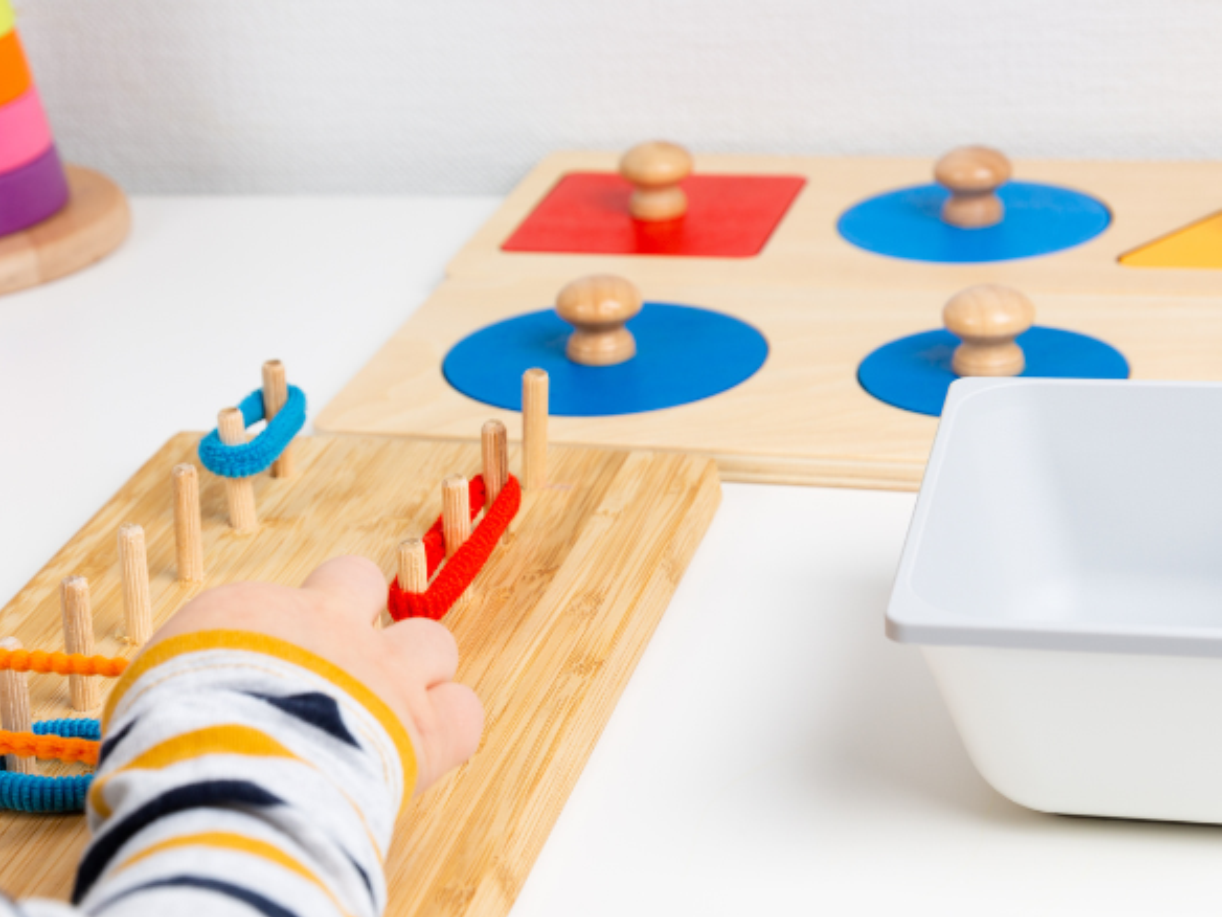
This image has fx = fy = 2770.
what length is the blue circle puzzle piece at (622, 388)
Answer: 3.8 in
Find the depth of the red square puzzle piece at (689, 235).
Answer: 36.1 in
The blue circle puzzle piece at (622, 388) is how far from the red square puzzle piece at (689, 235)?
Answer: 4.8 in
